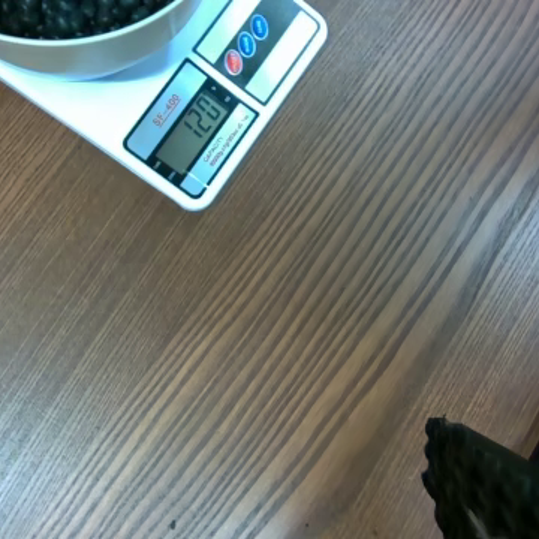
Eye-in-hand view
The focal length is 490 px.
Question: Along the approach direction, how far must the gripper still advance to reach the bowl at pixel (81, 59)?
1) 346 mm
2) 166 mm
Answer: 2

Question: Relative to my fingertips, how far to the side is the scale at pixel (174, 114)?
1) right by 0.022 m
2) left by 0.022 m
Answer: 2

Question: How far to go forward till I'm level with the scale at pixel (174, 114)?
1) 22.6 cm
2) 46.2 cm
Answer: 1

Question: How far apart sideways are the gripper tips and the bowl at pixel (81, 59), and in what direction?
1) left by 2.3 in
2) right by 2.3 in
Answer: 1

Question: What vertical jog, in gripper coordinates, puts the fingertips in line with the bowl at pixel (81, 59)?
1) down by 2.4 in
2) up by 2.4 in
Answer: 2

